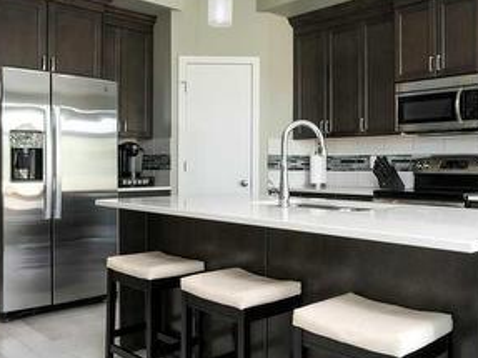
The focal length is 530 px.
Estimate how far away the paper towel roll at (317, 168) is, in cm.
280.7
